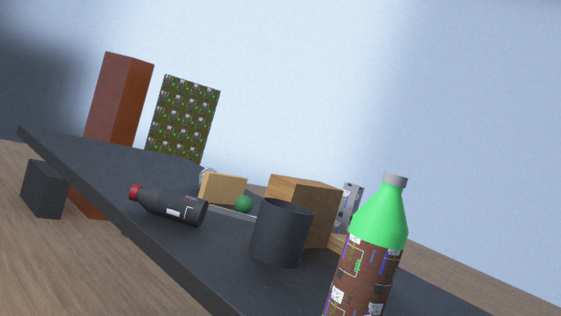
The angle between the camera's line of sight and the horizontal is 4 deg.
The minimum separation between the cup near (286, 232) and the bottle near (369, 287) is 184 mm.
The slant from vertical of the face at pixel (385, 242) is 0 deg.
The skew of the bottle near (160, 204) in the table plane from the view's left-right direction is 6 deg.
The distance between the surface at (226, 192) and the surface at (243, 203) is 82 mm.
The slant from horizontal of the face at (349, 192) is 90 deg.
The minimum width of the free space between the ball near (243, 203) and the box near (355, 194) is 182 mm.
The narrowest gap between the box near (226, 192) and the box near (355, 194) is 233 mm.
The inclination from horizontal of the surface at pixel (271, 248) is 89 deg.
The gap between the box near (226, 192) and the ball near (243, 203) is 46 mm.
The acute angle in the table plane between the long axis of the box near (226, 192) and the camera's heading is 42 deg.
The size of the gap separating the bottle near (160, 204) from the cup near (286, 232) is 101 mm.
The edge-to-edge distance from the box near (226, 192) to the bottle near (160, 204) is 203 mm.
